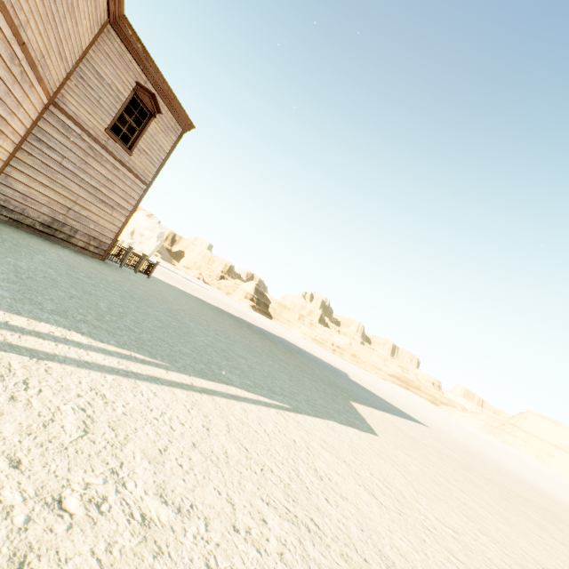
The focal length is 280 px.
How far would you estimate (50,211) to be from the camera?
30.3 feet

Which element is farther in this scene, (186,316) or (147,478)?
(186,316)

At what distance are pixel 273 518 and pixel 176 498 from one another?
74cm

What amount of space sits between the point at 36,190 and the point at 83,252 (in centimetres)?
277

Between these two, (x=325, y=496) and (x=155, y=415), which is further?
(x=325, y=496)

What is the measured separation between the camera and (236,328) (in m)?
13.6

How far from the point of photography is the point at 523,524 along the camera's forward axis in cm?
562

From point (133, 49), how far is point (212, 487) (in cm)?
1239

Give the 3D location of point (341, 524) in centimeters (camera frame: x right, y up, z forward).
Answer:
(49, -204, 241)

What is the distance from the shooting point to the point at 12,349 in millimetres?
2393

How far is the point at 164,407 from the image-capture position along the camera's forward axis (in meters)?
2.78

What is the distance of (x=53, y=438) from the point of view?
172 centimetres

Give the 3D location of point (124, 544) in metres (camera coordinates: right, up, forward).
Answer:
(-0.75, -1.23, 1.34)

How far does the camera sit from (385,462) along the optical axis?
15.9 ft

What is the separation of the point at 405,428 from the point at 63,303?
11.2 metres

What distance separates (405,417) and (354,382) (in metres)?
4.95

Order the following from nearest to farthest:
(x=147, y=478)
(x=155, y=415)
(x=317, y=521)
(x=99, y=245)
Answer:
(x=147, y=478), (x=317, y=521), (x=155, y=415), (x=99, y=245)

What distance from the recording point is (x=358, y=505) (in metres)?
2.90

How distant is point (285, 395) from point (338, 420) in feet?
4.23

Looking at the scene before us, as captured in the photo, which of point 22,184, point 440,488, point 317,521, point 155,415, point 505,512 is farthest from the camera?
point 22,184

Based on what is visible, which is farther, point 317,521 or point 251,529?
point 317,521

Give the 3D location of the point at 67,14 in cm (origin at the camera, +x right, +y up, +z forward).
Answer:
(-491, 610, 643)

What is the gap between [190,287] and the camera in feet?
96.0
